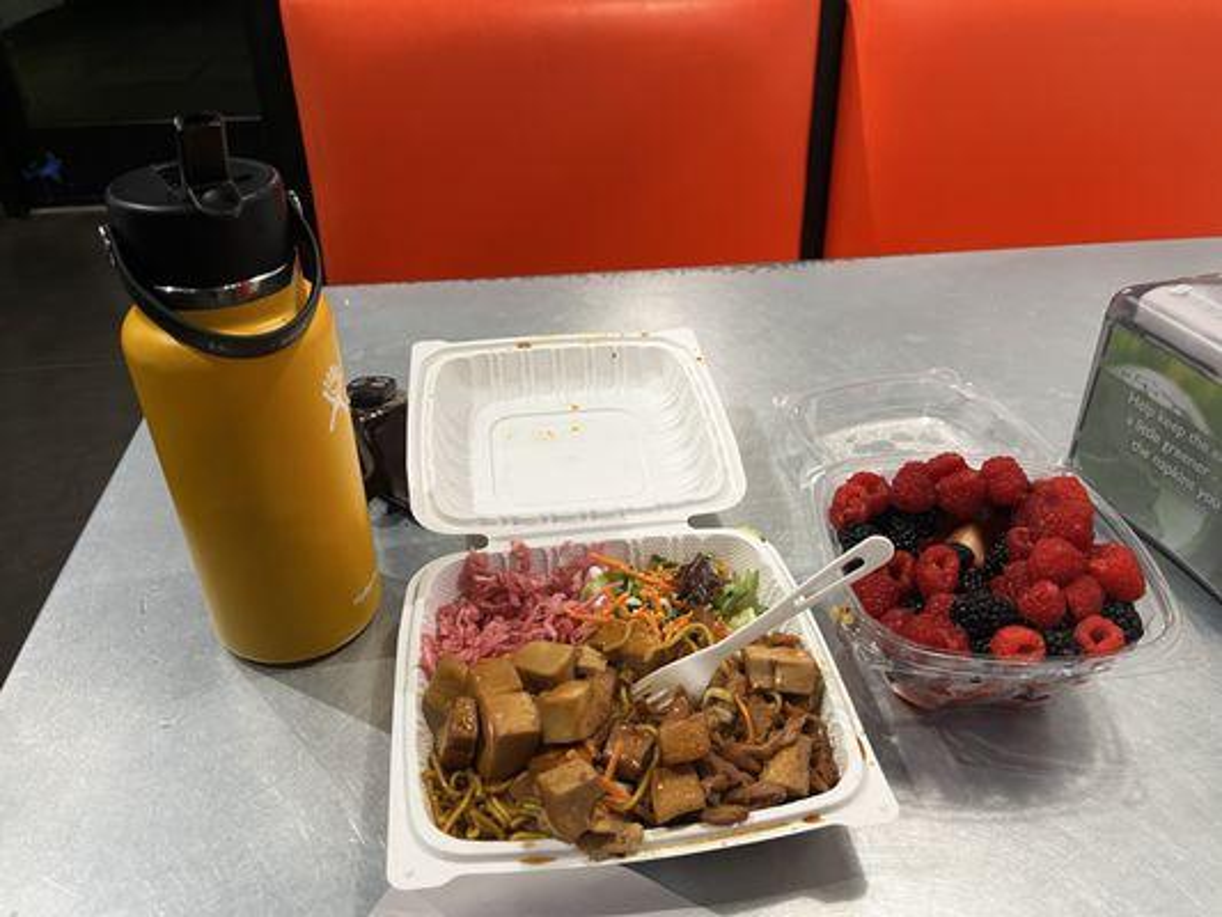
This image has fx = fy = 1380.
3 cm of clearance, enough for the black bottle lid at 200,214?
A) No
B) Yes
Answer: A
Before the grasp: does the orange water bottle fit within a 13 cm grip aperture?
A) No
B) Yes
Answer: B
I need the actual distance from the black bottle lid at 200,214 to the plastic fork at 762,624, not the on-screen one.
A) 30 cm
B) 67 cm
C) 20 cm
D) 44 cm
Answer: A
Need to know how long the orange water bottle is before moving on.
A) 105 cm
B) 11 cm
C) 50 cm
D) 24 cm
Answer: D
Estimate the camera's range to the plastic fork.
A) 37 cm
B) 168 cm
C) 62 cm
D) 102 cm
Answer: C
